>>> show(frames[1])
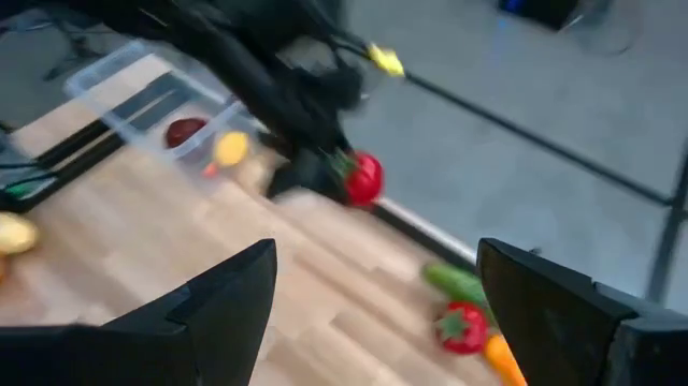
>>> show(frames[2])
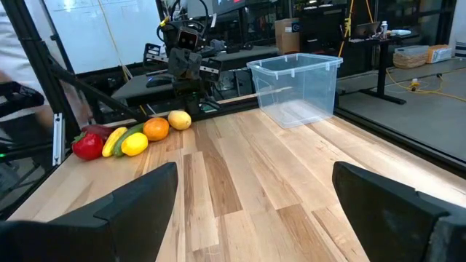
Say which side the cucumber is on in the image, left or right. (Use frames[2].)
left
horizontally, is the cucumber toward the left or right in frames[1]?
right
